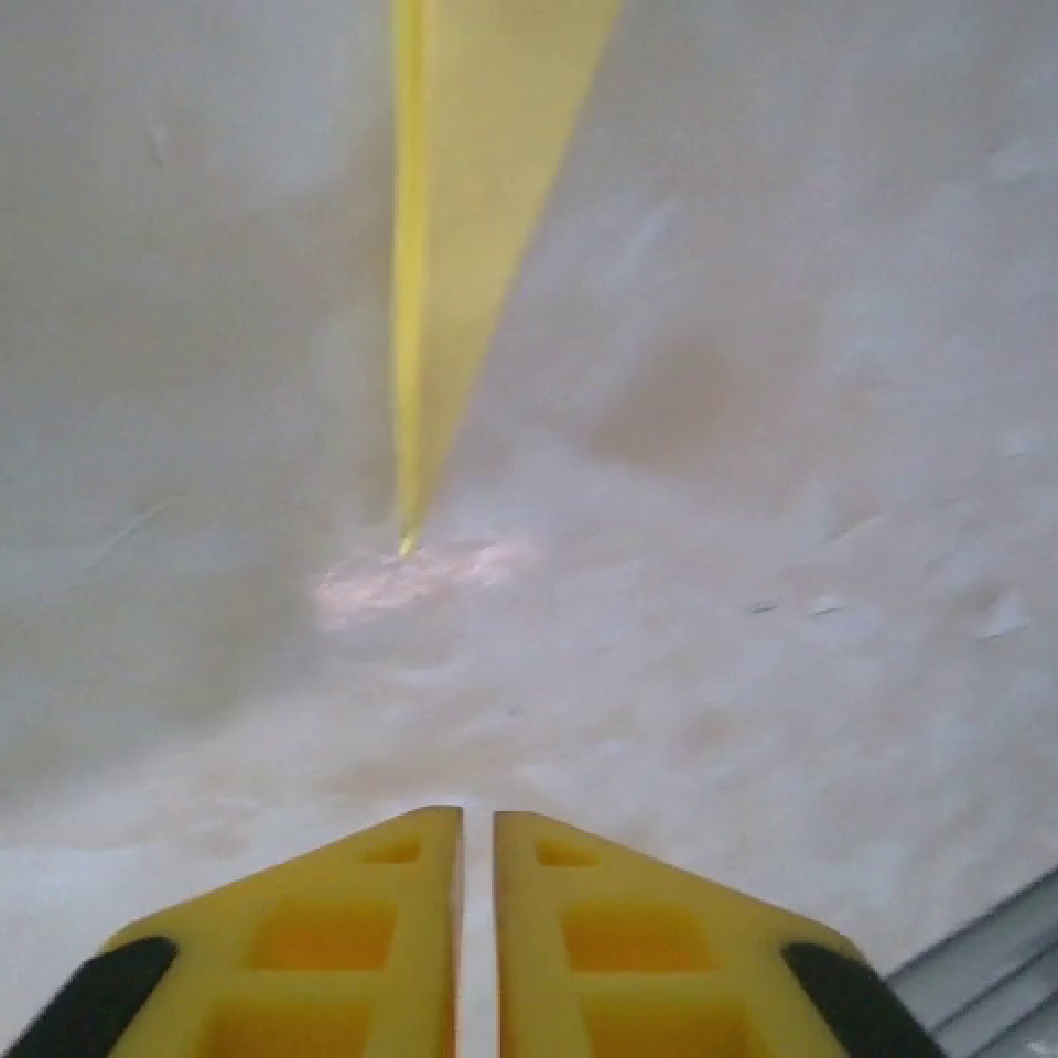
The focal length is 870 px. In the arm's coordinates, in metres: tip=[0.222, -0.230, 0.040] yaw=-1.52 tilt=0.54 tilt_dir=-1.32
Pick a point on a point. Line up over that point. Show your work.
Point: pixel (477, 133)
Spot straight below the gripper: (368, 722)
Error right in the image ≈ 0.016 m
Error up in the image ≈ 0.073 m
Image right, in the arm's axes = (cos(yaw), sin(yaw)) = (cos(-1.52), sin(-1.52)) = (0.051, -0.999)
Image up, in the arm's axes = (-sin(yaw), cos(yaw)) = (0.999, 0.051)
Move = error right · image right + error up · image up = 0.016 · (0.051, -0.999) + 0.073 · (0.999, 0.051) = (0.074, -0.012) m
Target = tip + move = (0.222, -0.230) + (0.074, -0.012) = (0.296, -0.242) m
Distance to move = √(0.074² + (-0.012)²) = 0.075 m
Lined up before moving (within 0.02 m)? 0.075 ≥ 0.02, so no
